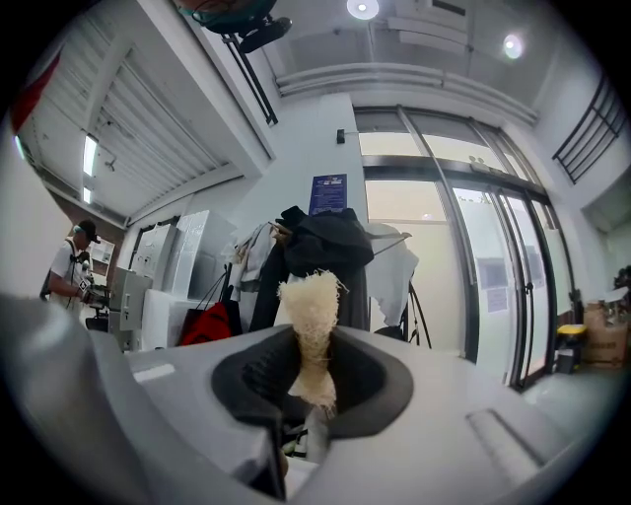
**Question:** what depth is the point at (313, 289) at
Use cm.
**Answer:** 9.0 centimeters

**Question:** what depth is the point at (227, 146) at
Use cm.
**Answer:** 114.6 centimeters

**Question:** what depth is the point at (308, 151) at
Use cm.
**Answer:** 147.0 centimeters

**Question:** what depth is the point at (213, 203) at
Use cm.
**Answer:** 157.8 centimeters

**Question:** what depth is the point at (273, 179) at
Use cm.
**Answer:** 143.7 centimeters

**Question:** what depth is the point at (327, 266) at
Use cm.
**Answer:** 54.3 centimeters

